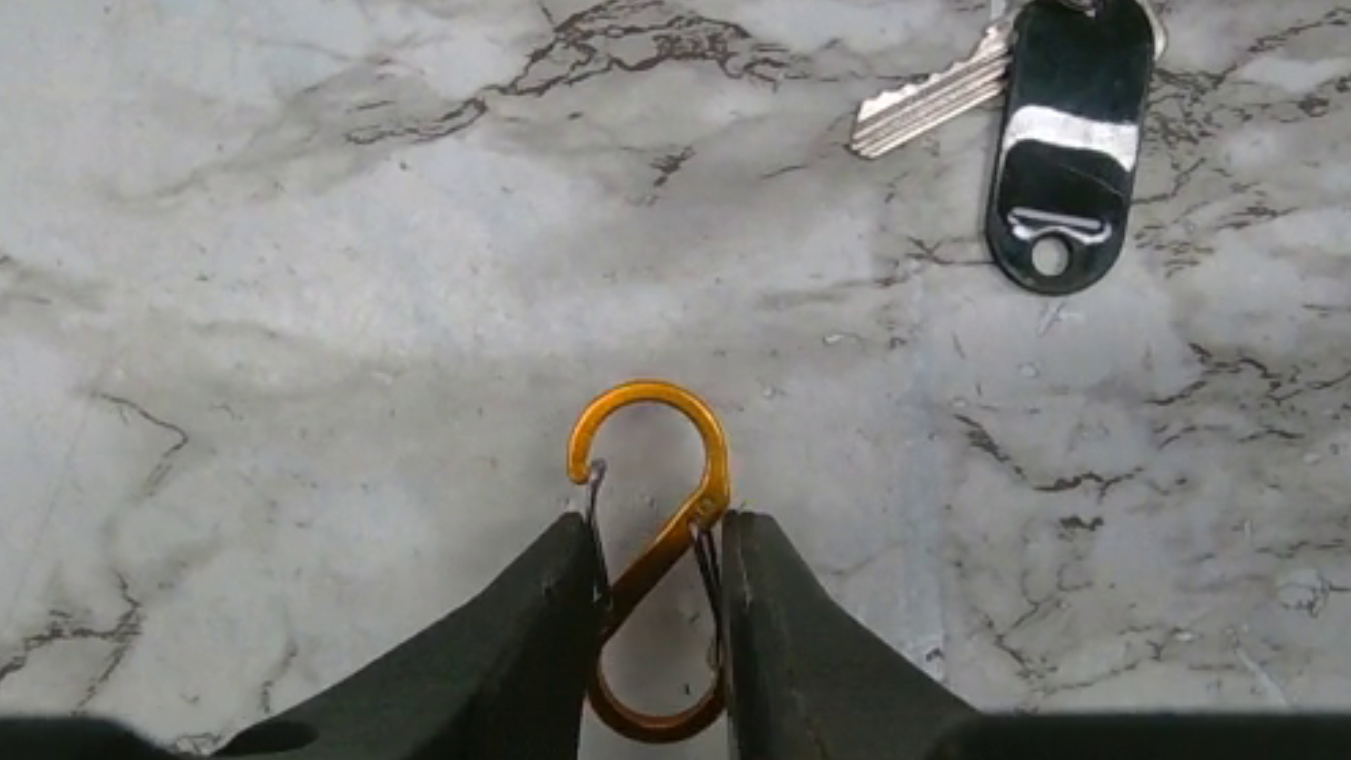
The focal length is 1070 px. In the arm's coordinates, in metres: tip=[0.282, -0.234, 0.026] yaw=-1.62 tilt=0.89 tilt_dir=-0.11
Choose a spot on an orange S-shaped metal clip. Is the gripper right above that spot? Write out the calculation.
Orange S-shaped metal clip: pixel (704, 418)
Going straight down, the gripper lands at: (656, 529)
Offset right in the image ≈ 0.007 m
Offset up in the image ≈ 0.016 m
Image right, in the arm's axes = (cos(yaw), sin(yaw)) = (cos(-1.62), sin(-1.62)) = (-0.049, -0.999)
Image up, in the arm's axes = (-sin(yaw), cos(yaw)) = (0.999, -0.049)
Move = offset right × image right + offset up × image up = 0.007 × (-0.049, -0.999) + 0.016 × (0.999, -0.049) = (0.016, -0.008) m
Target = tip + move = (0.282, -0.234) + (0.016, -0.008) = (0.298, -0.242) m
Distance to move = √(0.016² + (-0.008)²) = 0.018 m
Lined up (within 0.02 m)? 0.018 < 0.02, so yes
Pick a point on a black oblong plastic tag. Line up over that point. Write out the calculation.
Black oblong plastic tag: pixel (1085, 64)
Going straight down, the gripper lands at: (656, 529)
Offset right in the image ≈ 0.067 m
Offset up in the image ≈ 0.070 m
Image right, in the arm's axes = (cos(yaw), sin(yaw)) = (cos(-1.62), sin(-1.62)) = (-0.049, -0.999)
Image up, in the arm's axes = (-sin(yaw), cos(yaw)) = (0.999, -0.049)
Move = offset right × image right + offset up × image up = 0.067 × (-0.049, -0.999) + 0.070 × (0.999, -0.049) = (0.067, -0.070) m
Target = tip + move = (0.282, -0.234) + (0.067, -0.070) = (0.349, -0.304) m
Distance to move = √(0.067² + (-0.070)²) = 0.097 m
Lined up before the move (within 0.02 m)? 0.097 ≥ 0.02, so no
